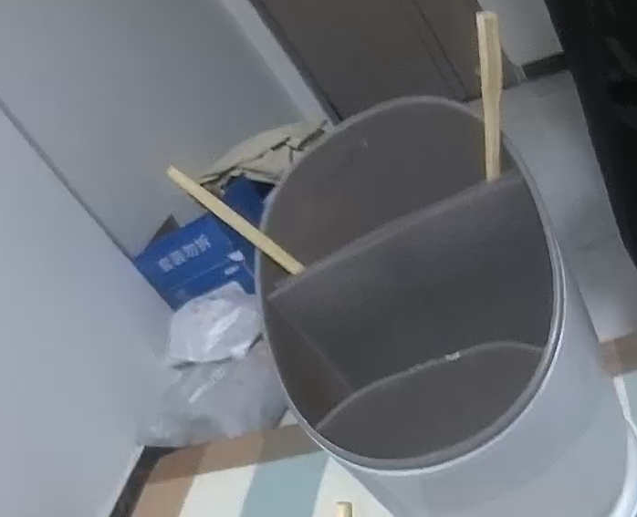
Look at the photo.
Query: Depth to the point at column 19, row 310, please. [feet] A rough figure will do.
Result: 4 feet.
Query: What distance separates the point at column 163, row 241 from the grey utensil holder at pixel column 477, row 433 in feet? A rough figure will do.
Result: 4 feet.
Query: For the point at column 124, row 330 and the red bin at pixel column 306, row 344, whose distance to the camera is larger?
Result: I don't see any red bin in this image.
